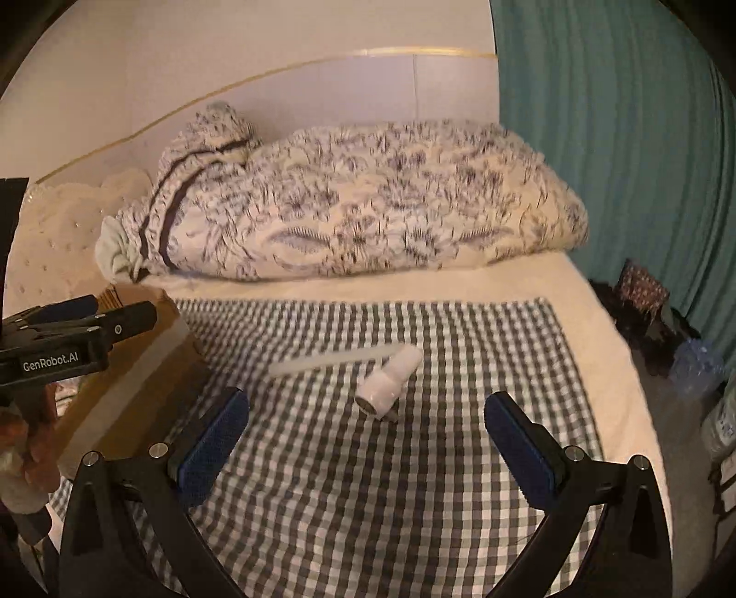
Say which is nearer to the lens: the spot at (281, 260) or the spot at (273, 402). The spot at (273, 402).
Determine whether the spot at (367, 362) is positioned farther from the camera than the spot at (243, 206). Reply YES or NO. NO.
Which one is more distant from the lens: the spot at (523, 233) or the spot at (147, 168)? The spot at (147, 168).
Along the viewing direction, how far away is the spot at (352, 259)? 51.3 cm.
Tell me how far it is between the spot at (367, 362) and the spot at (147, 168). 193.7 cm.
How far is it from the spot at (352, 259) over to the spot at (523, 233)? 34.4 cm.
